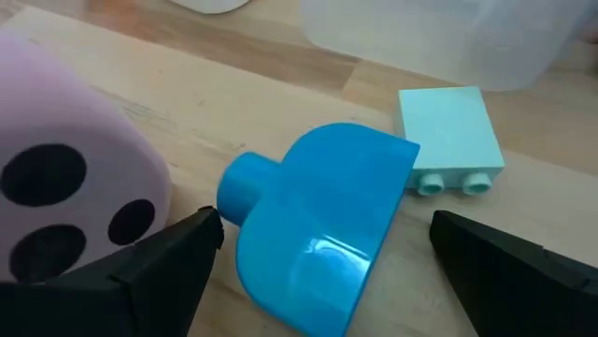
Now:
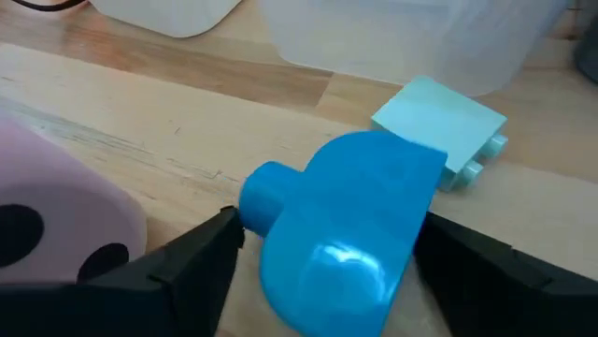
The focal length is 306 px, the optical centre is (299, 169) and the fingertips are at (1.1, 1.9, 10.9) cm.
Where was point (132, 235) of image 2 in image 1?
[160, 196]
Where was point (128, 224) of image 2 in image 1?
[158, 184]
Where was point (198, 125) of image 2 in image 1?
[222, 100]
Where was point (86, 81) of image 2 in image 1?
[110, 49]
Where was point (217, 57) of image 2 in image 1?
[245, 35]
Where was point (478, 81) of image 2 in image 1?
[502, 79]
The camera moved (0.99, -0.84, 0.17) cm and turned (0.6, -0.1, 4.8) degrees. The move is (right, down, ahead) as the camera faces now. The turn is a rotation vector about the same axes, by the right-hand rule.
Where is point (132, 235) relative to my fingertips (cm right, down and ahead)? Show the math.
Match in image 1: (160, 196)
Lens distortion: small
Corrected for the turn = (160, 196) rotated by (-0.6, 0.1, -4.8) degrees = (163, 211)
Disparity in x = 163 − 132 = 31 px
Pixels from centre = 163 − 299 = -136 px
Depth = (focal length × move right − pixels from centre × move ahead) / disparity = (306 × 0.99 − (-136) × 0.17) / 31 = (302.94 − (-23.12)) / 31 = 326.06 / 31 = 10.5 cm
Right of the camera = (x − centre x) × depth / focal length = (132 − 299) × 10.5 / 306 = -5.7 cm
Down from the camera = (y − centre y) × depth / focal length = (235 − 169) × 10.5 / 306 = 2.3 cm
Offset = (right, down, depth) − fingertips = (-5.7, 2.3, 10.5) − (1.1, 1.9, 10.9) = (-6.8, 0.4, -0.4) cm
Between the fingers? no
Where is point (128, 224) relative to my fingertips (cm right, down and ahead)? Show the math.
Match in image 1: (158, 184)
Lens distortion: small
Corrected for the turn = (158, 184) rotated by (-0.6, 0.1, -4.8) degrees = (160, 199)
Disparity in x = 160 − 128 = 32 px
Pixels from centre = 160 − 299 = -139 px
Depth = (focal length × move right − pixels from centre × move ahead) / disparity = (306 × 0.99 − (-139) × 0.17) / 32 = (302.94 − (-23.63)) / 32 = 326.57 / 32 = 10.2 cm
Right of the camera = (x − centre x) × depth / focal length = (128 − 299) × 10.2 / 306 = -5.7 cm
Down from the camera = (y − centre y) × depth / focal length = (224 − 169) × 10.2 / 306 = 1.8 cm
Offset = (right, down, depth) − fingertips = (-5.7, 1.8, 10.2) − (1.1, 1.9, 10.9) = (-6.8, -0.1, -0.7) cm
Between the fingers? no
